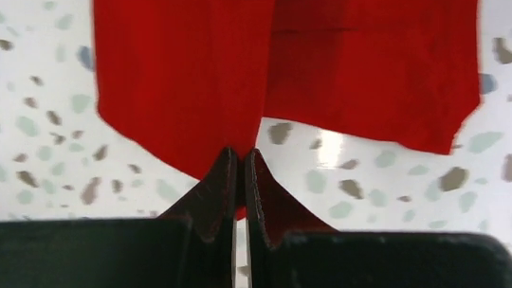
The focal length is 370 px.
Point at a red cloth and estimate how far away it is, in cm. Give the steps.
Location: (314, 2)
Edges: (95, 28), (475, 28)
Apparent size = 475 - 95 = 380 px
Actual size ≈ 25.2 cm
Distance from the camera = focal length × actual size / apparent size = 370 × 25.2 / 380 = 24.5 cm
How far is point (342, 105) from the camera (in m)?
0.250
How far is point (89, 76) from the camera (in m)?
0.287
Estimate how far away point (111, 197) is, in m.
0.317
